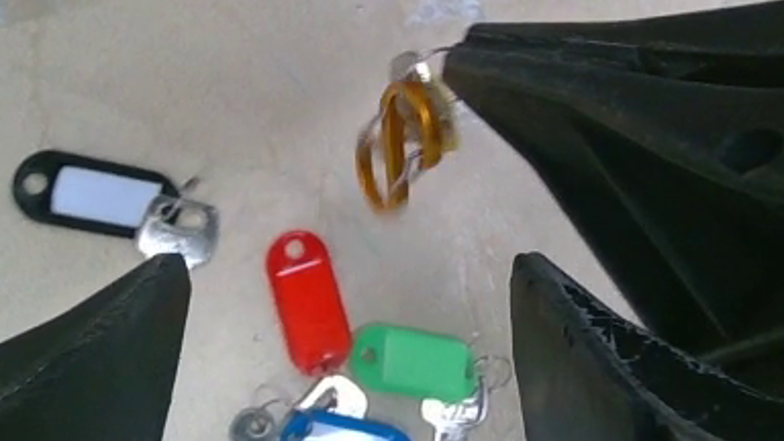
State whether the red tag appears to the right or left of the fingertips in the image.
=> left
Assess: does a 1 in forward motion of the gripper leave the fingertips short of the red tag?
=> yes
